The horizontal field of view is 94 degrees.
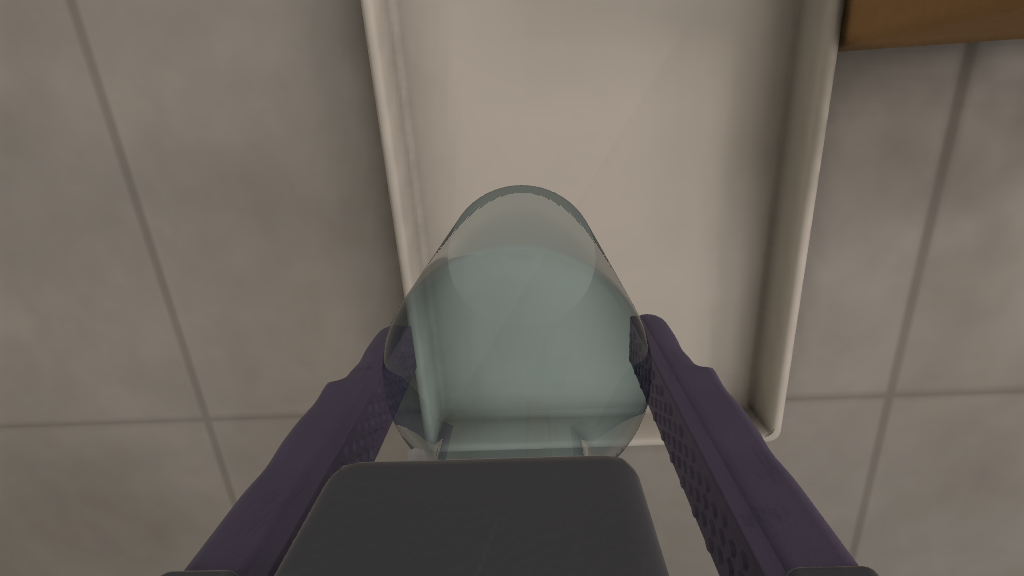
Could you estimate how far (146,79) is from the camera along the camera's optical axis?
34.3 centimetres

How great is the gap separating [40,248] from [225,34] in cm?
24.0

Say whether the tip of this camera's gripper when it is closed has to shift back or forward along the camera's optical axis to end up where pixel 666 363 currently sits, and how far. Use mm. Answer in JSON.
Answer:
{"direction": "back", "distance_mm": 38}

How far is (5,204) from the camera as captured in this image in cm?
37.8

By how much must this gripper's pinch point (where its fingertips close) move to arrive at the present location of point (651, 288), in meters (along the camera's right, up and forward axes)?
(0.106, 0.018, 0.208)

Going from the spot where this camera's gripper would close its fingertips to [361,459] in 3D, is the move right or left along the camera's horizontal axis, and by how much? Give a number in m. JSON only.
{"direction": "left", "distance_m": 0.039}

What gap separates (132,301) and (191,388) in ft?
0.291

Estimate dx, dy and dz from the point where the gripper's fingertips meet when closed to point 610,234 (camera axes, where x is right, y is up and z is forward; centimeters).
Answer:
(7.1, 5.9, 19.5)

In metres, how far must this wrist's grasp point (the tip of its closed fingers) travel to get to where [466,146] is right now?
0.216

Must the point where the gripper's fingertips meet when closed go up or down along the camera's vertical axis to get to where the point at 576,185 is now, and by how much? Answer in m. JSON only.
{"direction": "up", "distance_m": 0.093}

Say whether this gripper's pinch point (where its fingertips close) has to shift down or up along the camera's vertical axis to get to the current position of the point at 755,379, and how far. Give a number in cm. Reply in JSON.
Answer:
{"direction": "down", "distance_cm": 5.6}

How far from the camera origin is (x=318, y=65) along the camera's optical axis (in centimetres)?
33.7

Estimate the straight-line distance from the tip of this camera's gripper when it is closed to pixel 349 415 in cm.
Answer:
6.8

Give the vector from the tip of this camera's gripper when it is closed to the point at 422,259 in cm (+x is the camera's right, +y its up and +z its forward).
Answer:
(-7.2, 4.1, 20.3)

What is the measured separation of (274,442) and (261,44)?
0.335 metres

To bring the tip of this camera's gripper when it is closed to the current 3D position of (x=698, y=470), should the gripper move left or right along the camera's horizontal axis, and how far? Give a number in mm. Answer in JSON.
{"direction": "right", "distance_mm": 35}

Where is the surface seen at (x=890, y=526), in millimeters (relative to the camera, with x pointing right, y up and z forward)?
(359, -226, 457)

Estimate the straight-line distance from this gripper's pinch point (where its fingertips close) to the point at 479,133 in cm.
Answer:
21.7

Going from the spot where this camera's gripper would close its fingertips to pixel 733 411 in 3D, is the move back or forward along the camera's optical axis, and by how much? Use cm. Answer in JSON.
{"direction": "back", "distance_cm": 6.1}

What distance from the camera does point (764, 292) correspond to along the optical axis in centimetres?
37.2
